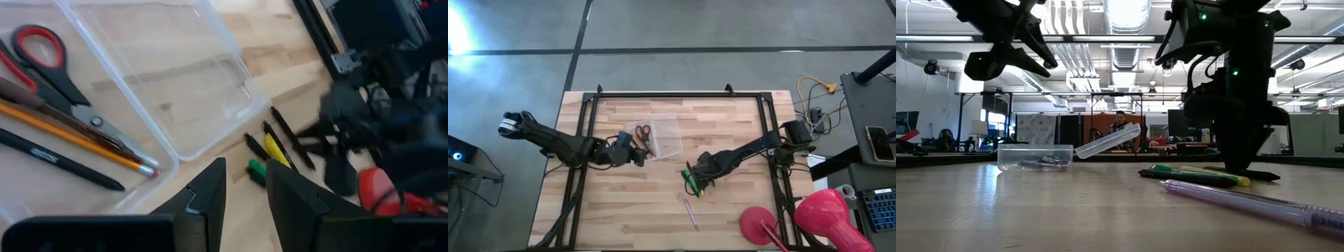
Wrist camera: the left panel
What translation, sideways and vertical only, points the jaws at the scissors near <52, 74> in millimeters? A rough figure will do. Approximately 174 mm left and 31 mm up.
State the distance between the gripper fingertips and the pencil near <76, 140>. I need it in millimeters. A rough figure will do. approx 180 mm
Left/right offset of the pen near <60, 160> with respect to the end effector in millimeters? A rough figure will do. Just about 155 mm left.
